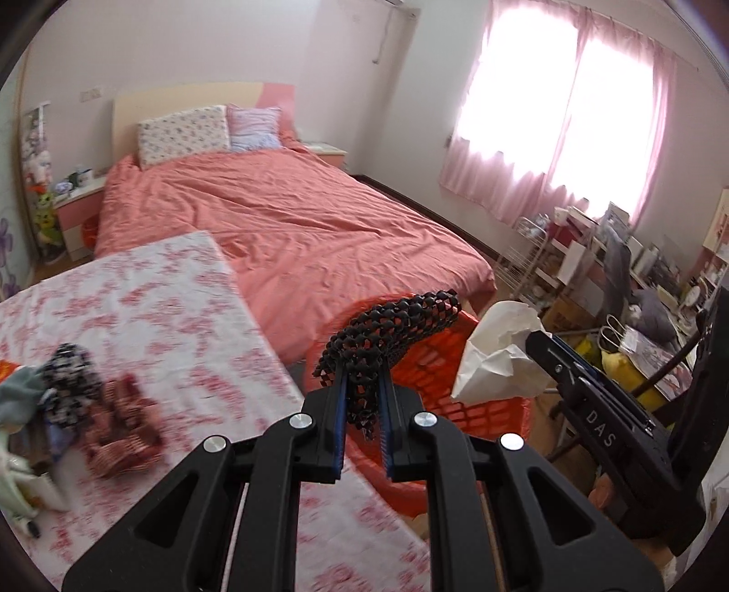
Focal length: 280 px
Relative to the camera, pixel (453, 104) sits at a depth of 6.9 feet.
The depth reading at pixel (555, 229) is 5.1 feet.
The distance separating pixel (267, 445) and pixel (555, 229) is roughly 6.8 feet.
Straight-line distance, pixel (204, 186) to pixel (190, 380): 4.3 feet.
